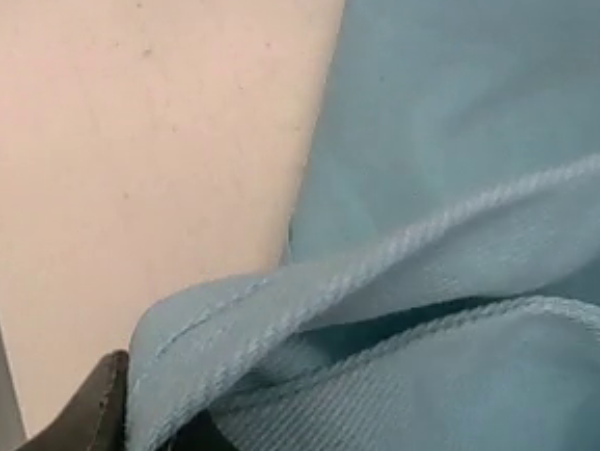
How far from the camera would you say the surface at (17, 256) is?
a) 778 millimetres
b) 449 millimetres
b

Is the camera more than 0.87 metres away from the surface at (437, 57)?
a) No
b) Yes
a

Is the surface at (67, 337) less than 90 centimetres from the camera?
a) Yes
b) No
a

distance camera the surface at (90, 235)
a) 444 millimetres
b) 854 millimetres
a

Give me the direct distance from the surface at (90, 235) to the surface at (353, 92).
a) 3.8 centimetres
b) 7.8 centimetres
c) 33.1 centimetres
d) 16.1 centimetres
d

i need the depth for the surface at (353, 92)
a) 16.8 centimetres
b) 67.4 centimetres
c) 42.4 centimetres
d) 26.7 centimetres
c

